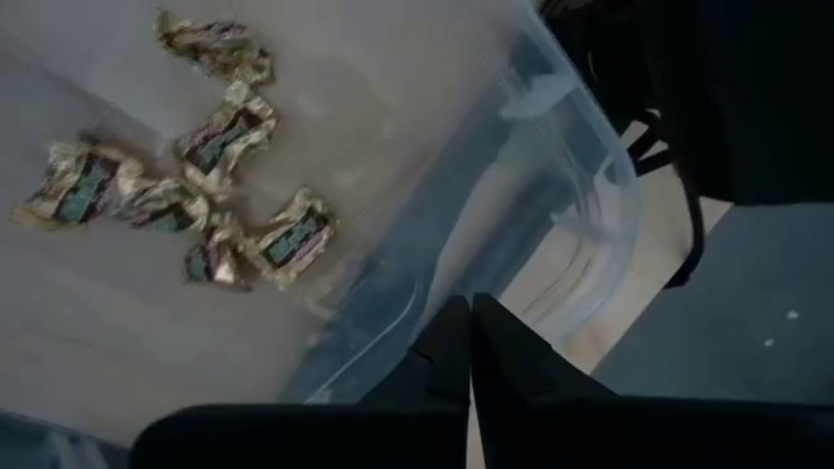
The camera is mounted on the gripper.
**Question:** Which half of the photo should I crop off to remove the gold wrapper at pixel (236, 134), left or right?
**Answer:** left

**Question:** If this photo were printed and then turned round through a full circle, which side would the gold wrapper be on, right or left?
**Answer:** left

